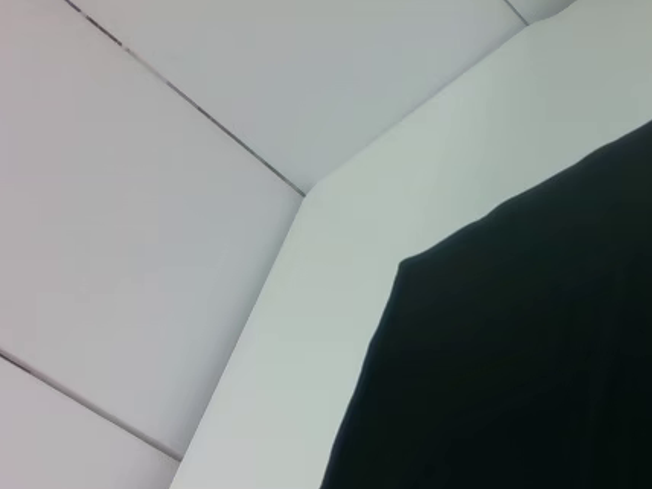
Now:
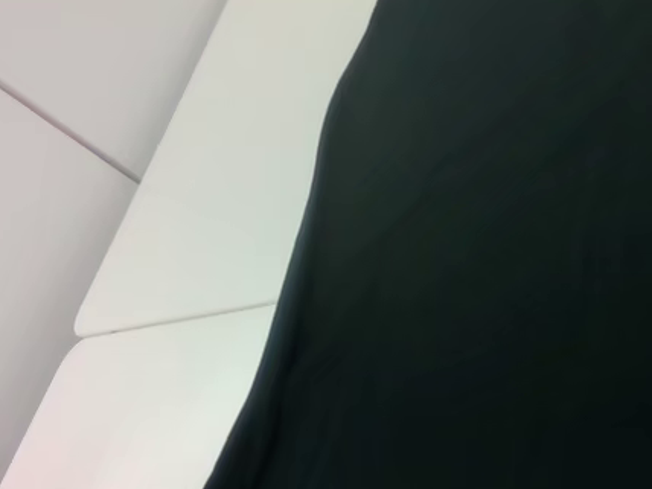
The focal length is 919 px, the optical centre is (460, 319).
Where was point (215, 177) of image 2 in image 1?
[248, 448]
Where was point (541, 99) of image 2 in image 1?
[535, 351]
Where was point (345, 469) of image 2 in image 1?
out of view
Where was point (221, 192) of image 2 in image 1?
[253, 462]
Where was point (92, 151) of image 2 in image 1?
[135, 434]
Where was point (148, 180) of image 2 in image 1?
[187, 456]
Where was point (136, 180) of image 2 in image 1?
[177, 458]
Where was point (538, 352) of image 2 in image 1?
out of view
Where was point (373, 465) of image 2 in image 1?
out of view
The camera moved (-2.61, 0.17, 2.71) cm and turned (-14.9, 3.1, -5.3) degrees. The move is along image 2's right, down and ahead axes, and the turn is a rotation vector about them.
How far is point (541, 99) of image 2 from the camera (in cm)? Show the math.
In image 1: (535, 351)
Lens distortion: small
With the camera's turn undone = (535, 351) rotated by (14.9, -3.1, 5.3) degrees = (494, 114)
Shift in x = 494 − 541 = -47 px
Pixels from centre = 494 − 460 = 34 px
Depth = (focal length × move right − pixels from centre × move ahead) ÷ shift = (919 × (-2.61) − 34 × 2.71) ÷ (-47) = (-2398.59 − 92.14) ÷ (-47) = -2490.73 ÷ (-47) = 53.0 cm
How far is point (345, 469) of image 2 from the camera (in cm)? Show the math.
In image 1: out of view, so can't triangulate
Estimated depth ≈ 48.6 cm
